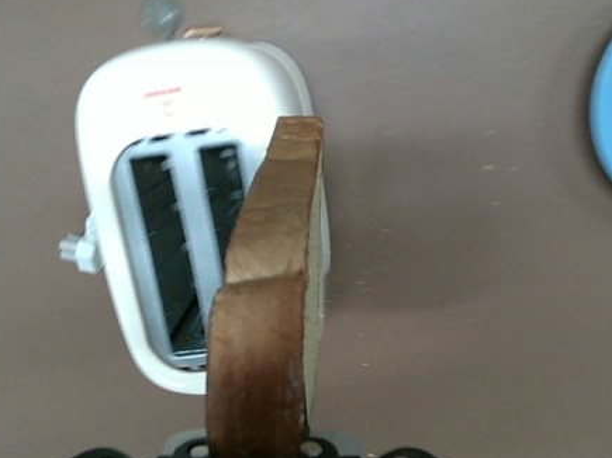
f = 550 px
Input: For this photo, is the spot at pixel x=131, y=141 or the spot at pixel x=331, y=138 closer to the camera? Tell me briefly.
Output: Should be the spot at pixel x=131, y=141.
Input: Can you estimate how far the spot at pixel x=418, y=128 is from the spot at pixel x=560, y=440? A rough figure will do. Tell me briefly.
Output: About 338 mm apart.
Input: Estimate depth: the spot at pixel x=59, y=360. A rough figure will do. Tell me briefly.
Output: Estimated at 535 mm.
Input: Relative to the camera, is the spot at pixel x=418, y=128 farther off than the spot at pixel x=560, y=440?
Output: No
